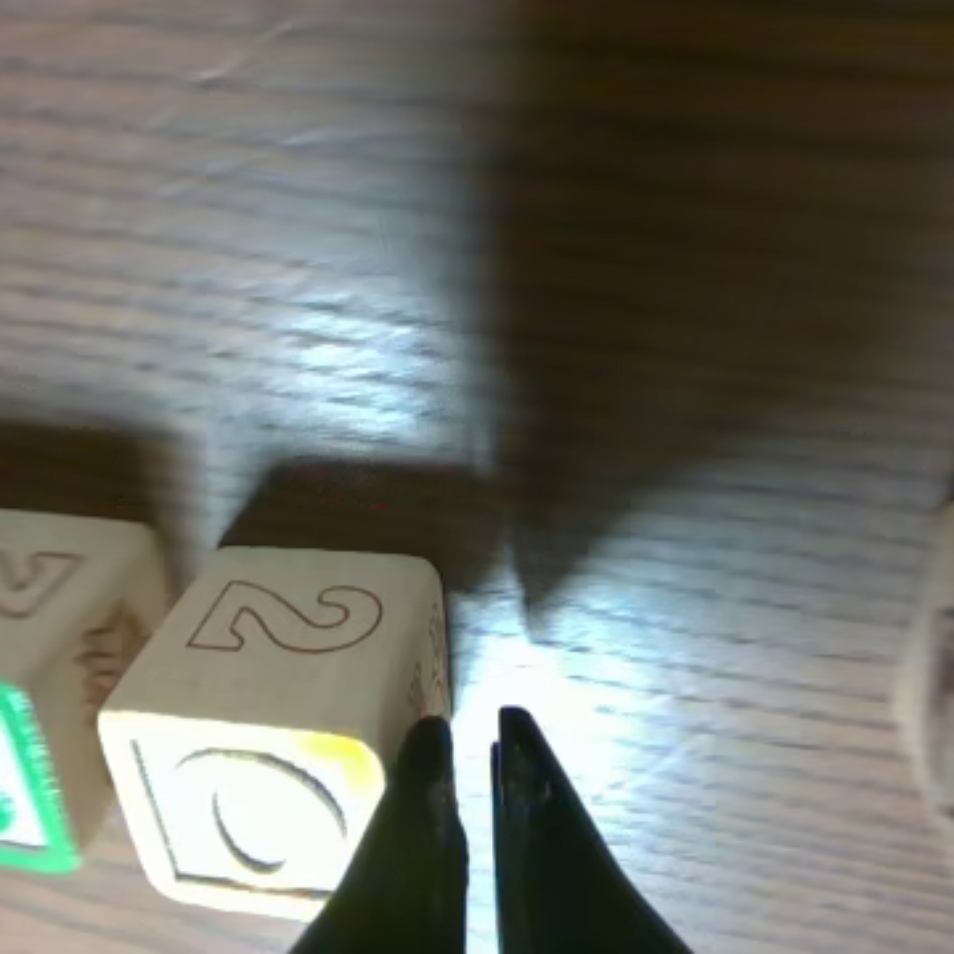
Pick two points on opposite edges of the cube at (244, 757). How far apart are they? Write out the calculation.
True span ≈ 4.4 cm
Edges: (158, 890), (377, 554)
Apparent span = √((377 − 158)² + (890 − 554)²) = 401 px
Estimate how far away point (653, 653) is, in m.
0.107
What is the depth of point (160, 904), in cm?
15.1
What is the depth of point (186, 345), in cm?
9.7
